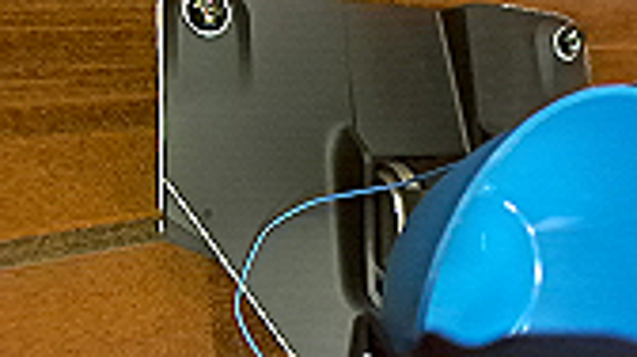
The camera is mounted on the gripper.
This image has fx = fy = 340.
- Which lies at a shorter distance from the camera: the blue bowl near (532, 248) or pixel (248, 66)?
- The blue bowl near (532, 248).
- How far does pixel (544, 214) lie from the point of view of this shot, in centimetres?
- 17.0 centimetres.
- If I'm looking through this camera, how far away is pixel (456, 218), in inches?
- 3.7 inches.
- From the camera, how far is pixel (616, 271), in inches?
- 6.3 inches.
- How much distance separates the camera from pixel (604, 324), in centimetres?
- 15.9 centimetres.
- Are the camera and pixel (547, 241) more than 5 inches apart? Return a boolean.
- True
